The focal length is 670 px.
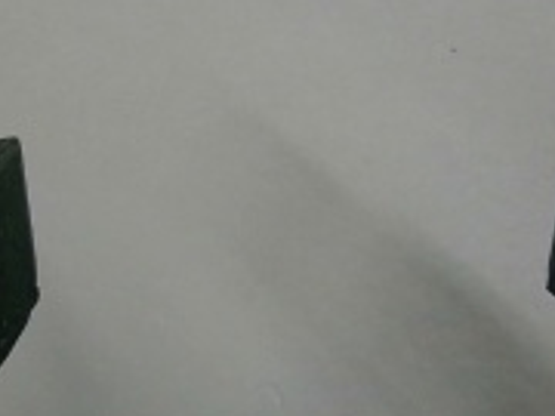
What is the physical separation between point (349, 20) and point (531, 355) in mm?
90

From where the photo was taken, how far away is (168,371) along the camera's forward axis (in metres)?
0.143

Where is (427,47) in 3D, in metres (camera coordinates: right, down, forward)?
(0.036, -0.038, 0.161)

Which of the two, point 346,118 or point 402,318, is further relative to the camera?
point 346,118

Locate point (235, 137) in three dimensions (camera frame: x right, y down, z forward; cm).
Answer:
(-1.0, -1.7, 16.2)

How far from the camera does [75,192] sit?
0.165 metres

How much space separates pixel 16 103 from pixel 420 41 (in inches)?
4.28

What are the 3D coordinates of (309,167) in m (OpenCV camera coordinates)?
(0.007, -0.009, 0.155)

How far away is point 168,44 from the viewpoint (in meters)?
0.178

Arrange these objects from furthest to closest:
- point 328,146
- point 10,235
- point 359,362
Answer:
point 328,146, point 359,362, point 10,235

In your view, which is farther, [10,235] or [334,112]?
[334,112]

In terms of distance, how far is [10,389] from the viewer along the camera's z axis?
14.8cm

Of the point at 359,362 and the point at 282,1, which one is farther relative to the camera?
the point at 282,1

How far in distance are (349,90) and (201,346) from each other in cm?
6.9

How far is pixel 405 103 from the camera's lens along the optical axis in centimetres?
15.6

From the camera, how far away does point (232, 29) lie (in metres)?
0.176

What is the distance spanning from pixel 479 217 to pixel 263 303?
0.049 metres

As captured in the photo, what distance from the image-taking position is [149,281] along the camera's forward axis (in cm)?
15.2

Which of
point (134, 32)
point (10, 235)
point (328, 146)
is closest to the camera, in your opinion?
point (10, 235)

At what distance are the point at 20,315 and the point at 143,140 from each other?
79 mm

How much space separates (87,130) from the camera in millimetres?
172

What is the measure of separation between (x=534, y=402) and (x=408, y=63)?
8.0 centimetres

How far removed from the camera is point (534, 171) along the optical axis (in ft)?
0.471
